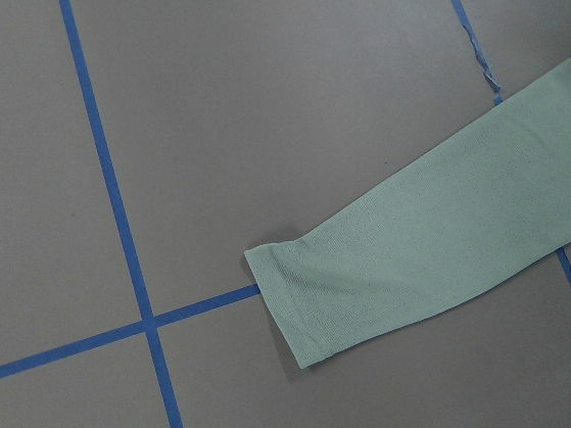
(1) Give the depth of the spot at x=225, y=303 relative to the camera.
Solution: 0.428 metres
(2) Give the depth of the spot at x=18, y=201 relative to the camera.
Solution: 0.426 metres
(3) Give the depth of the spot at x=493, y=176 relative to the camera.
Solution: 0.481 metres
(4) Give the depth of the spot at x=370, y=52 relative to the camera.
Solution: 0.493 metres
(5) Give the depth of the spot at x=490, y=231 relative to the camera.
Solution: 0.469 metres
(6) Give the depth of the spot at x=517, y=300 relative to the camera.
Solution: 0.458 metres
